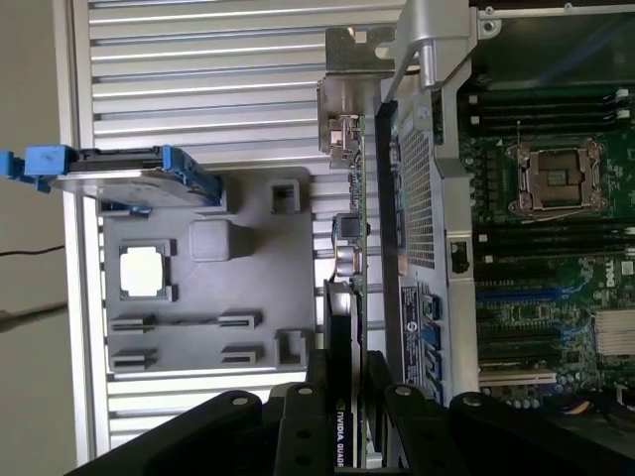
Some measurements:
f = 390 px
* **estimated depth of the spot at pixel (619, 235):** 0.39 m.
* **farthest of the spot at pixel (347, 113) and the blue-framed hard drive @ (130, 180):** The blue-framed hard drive @ (130, 180).
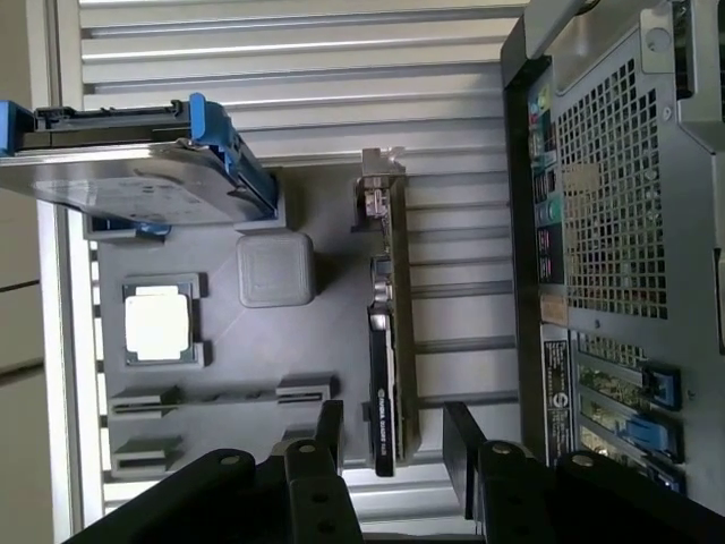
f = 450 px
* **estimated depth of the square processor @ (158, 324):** 0.30 m.
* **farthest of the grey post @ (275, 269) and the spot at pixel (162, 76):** The spot at pixel (162, 76).
